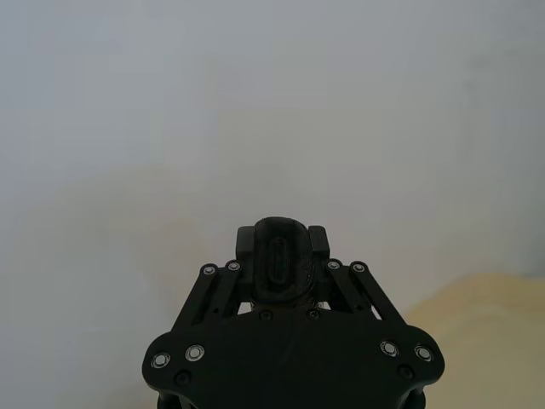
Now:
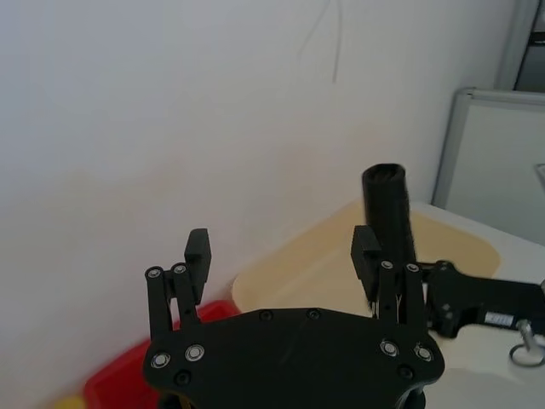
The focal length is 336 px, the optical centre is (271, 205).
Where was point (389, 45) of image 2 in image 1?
out of view
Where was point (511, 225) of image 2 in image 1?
out of view
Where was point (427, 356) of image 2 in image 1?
on the gripper
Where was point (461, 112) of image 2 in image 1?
out of view
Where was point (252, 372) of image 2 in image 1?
on the gripper
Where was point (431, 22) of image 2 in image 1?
out of view
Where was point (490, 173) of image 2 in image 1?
out of view
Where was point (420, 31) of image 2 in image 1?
out of view
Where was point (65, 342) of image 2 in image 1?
hidden
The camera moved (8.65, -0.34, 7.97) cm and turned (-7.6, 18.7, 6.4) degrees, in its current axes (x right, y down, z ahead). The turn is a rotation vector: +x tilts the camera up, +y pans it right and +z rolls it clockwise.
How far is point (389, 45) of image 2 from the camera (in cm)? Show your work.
Match in image 1: out of view, so can't triangulate
Estimated depth ≈ 56.1 cm
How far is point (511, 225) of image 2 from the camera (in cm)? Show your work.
Match in image 1: out of view, so can't triangulate
Estimated depth ≈ 85.1 cm
